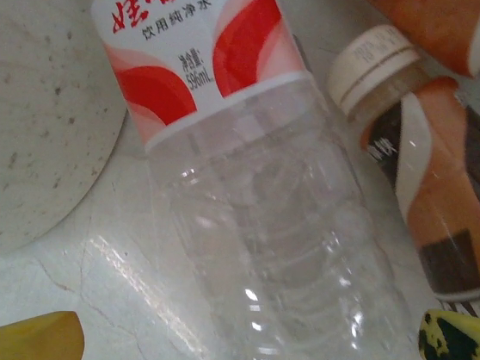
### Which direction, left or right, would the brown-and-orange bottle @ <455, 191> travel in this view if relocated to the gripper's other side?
Left

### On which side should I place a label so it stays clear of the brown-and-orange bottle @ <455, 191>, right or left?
Left

